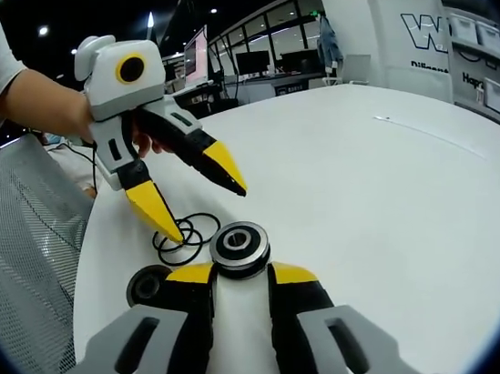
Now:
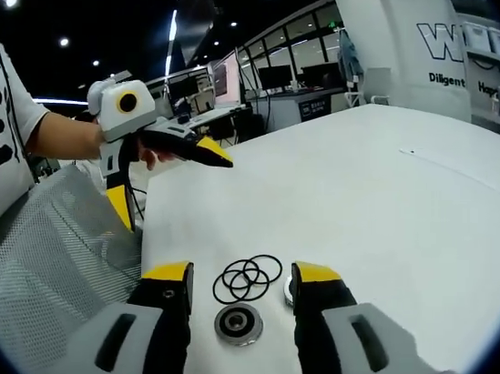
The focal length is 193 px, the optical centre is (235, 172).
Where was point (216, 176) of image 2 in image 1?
hidden
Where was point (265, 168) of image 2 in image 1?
[224, 135]
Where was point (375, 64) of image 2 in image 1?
[355, 51]
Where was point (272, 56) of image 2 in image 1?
[252, 44]
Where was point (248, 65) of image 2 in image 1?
[226, 52]
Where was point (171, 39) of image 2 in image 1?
[149, 26]
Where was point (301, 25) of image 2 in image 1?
[282, 13]
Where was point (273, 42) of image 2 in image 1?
[253, 29]
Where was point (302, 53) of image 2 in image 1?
[283, 41]
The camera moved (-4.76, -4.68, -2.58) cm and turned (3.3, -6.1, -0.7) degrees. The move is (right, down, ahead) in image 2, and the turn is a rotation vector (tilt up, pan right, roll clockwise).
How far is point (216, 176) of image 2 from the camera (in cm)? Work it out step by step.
In image 1: hidden, so can't triangulate
Depth by eye ≈ 47.1 cm
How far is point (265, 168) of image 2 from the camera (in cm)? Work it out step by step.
In image 1: (224, 135)
Lens distortion: small
With the camera's turn undone = (224, 135) rotated by (-3.3, 6.1, 0.7) degrees = (245, 146)
Parallax in y = 146 - 168 = -22 px
Pixels from centre = 146 - 172 = -26 px
Depth = (focal length * move down - pixels from centre * move ahead) / parallax = (193 * (-4.68) - (-26) * (-2.58)) / (-22) = (-903.24 - 67.08) / (-22) = -970.32 / (-22) = 44.1 cm
